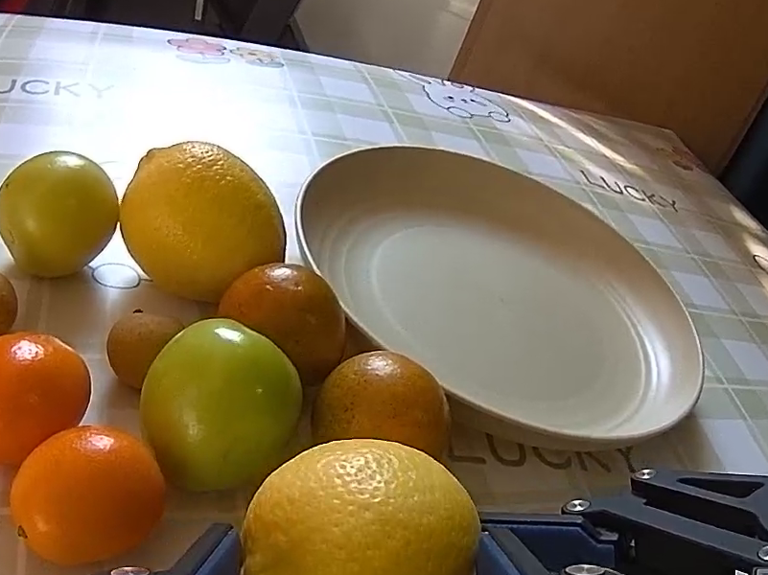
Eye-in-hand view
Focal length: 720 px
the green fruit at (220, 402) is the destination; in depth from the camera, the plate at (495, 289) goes closer
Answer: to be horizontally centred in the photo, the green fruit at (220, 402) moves right.
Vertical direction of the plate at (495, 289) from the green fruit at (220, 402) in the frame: up
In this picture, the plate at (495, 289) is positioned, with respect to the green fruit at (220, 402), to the right.
